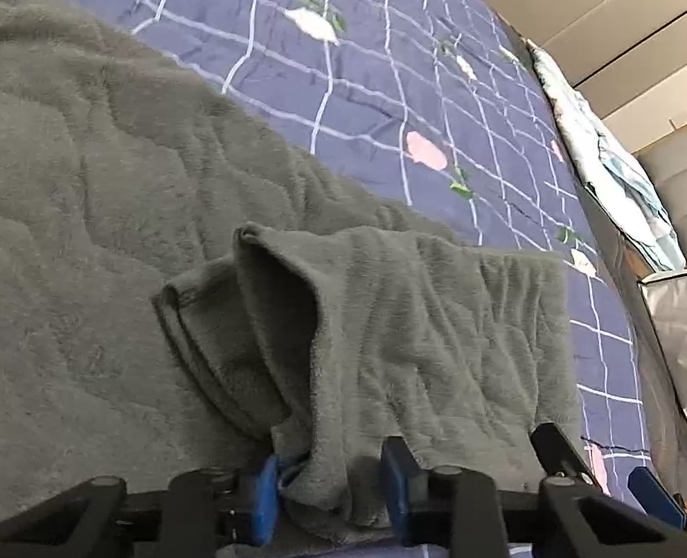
In the depth comparison of point (568, 102) and point (363, 82), the closer one is point (363, 82).
Seen from the camera, point (319, 539) lies at a depth of 15.5 cm.
When point (577, 349) and point (561, 42) are compared by distance to the camera, the closer is point (577, 349).
The distance from the camera to point (629, 197) is 109.2 cm.
The straight-line distance between point (36, 4) and point (629, 197) is 123.5 cm.
Relative to the camera, point (36, 4) sits at a depth of 16.6 cm.
The straight-line distance between point (568, 102) and point (577, 349) is 84.6 cm.
